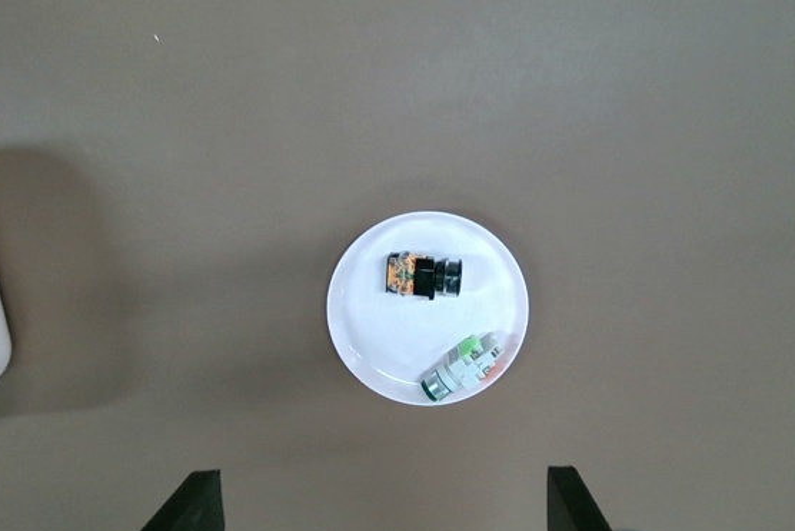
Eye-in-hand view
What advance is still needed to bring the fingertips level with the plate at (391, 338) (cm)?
36.1 centimeters
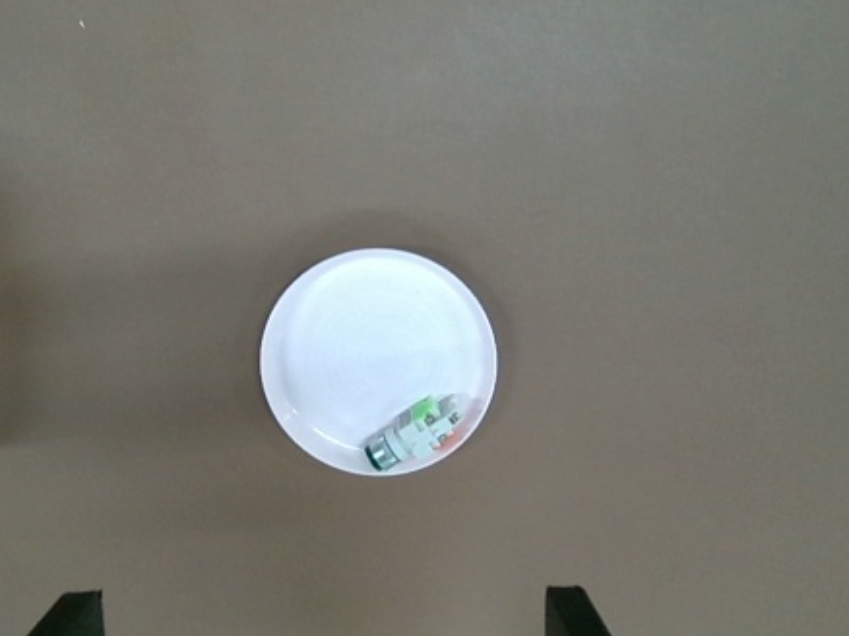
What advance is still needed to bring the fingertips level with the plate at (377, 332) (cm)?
43.2 centimeters
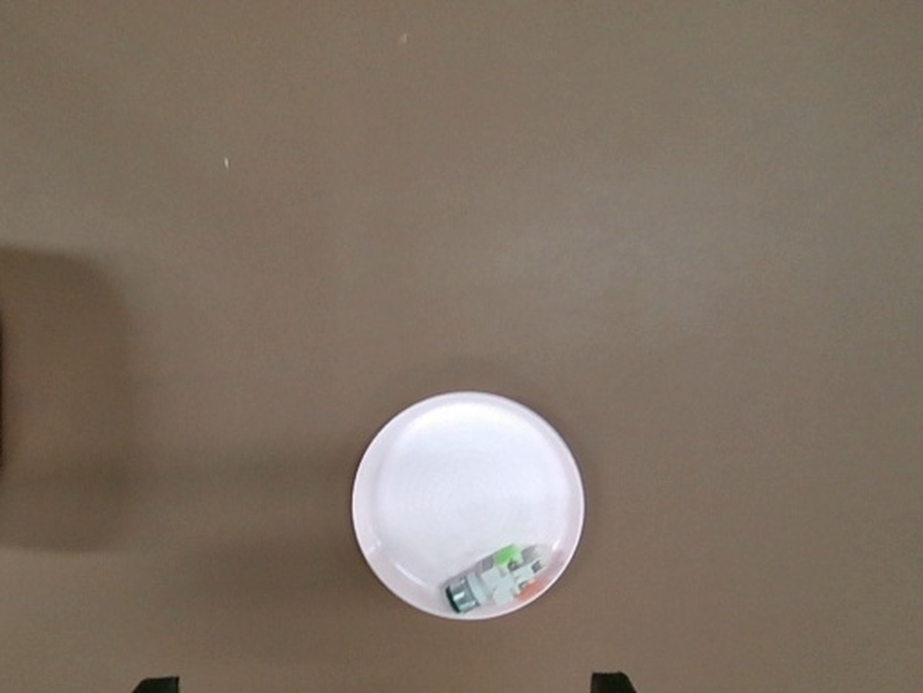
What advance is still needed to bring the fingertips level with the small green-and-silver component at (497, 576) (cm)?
37.3 centimeters
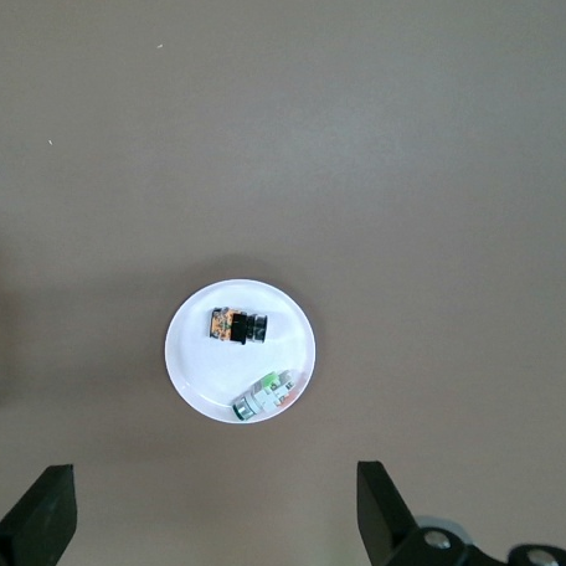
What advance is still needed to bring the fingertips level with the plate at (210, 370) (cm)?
43.8 centimeters
